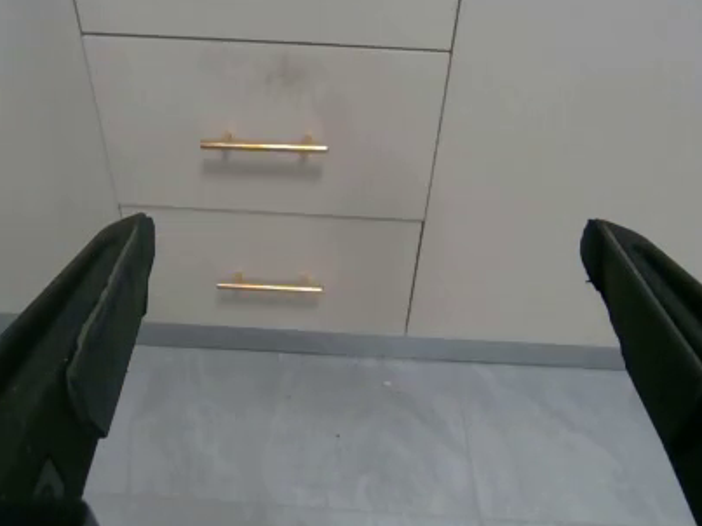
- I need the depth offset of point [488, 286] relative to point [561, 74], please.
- 23.5 cm
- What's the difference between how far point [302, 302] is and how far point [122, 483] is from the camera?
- 12.0 cm
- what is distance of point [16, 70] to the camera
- 64.6 cm
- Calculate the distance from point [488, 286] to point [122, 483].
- 61.1 cm
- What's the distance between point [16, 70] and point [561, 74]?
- 64.1 cm
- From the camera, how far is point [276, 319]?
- 94.6 cm
